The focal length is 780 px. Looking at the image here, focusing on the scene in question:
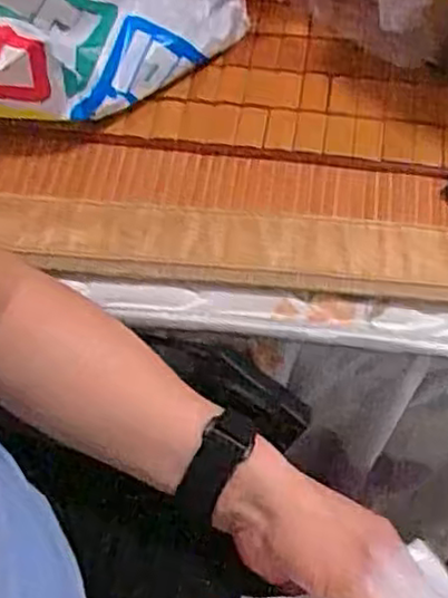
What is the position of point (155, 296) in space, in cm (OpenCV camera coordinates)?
(-4.1, -0.2, 46.5)

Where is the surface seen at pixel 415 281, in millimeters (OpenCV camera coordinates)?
(110, -10, 449)

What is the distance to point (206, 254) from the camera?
467 millimetres

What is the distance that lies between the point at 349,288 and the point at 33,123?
23.7 cm

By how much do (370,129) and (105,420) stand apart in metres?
0.250

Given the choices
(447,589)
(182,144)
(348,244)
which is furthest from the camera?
(182,144)

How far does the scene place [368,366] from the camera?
1.514ft

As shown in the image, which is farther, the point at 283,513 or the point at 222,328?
the point at 222,328

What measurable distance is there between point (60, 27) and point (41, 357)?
21.4cm

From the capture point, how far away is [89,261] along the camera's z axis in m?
0.471

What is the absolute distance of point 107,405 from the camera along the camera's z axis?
417 millimetres

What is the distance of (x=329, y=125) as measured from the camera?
506mm

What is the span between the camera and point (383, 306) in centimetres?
45.1

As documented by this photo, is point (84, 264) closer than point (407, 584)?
No

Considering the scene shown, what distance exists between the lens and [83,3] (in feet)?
1.620

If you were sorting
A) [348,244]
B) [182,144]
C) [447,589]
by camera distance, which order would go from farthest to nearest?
[182,144], [348,244], [447,589]

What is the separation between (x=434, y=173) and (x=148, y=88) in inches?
7.53

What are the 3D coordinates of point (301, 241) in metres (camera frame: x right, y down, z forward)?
(0.046, -0.034, 0.460)

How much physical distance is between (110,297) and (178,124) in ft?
0.418

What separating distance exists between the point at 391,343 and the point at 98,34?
26.4 centimetres

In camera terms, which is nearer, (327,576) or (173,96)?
(327,576)

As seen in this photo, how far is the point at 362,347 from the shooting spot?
0.451m

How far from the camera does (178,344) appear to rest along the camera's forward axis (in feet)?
1.544
